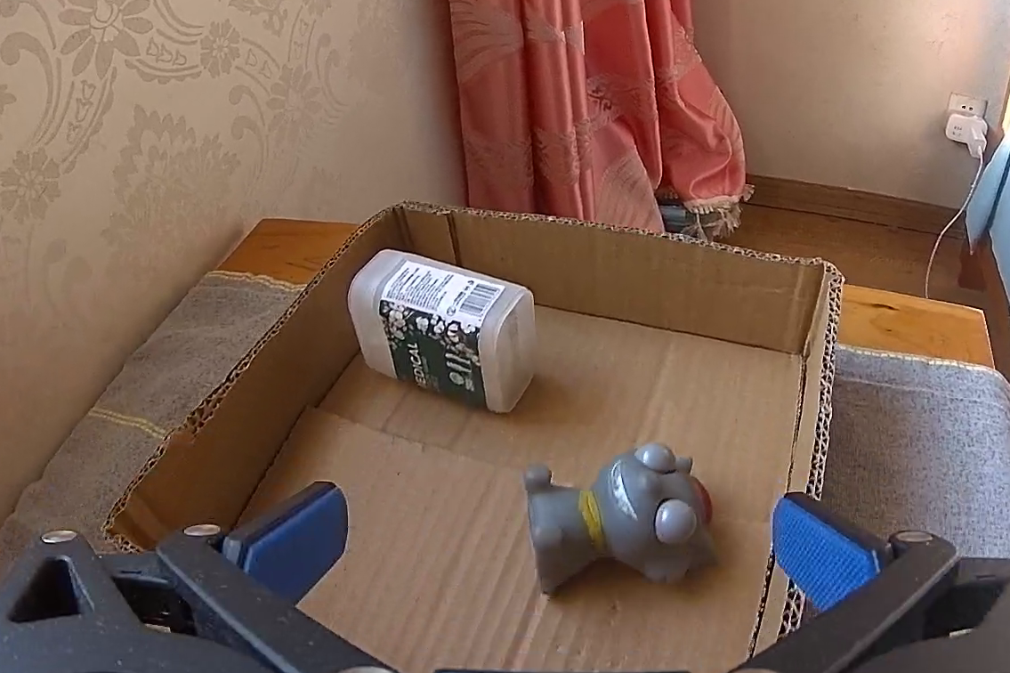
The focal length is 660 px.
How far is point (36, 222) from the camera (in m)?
0.315
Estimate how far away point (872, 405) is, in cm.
33.2
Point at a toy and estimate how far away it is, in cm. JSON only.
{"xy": [646, 514], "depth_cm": 23.3}
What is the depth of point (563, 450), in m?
0.313
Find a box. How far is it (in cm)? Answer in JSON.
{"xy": [706, 349], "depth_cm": 35.7}
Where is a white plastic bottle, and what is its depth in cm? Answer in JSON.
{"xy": [433, 325], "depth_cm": 29.7}
